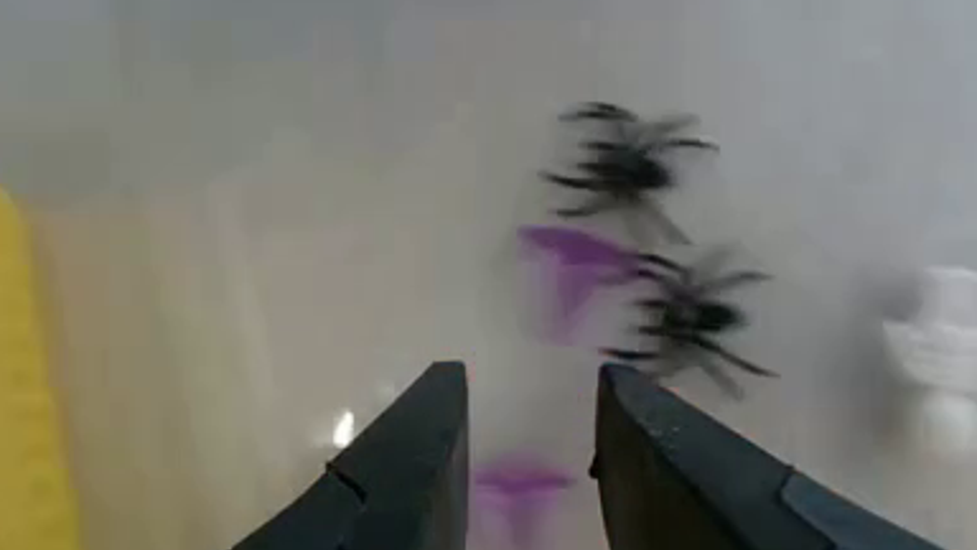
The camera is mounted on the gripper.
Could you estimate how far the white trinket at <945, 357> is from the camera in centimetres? 15.2 cm
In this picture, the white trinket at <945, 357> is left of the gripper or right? right
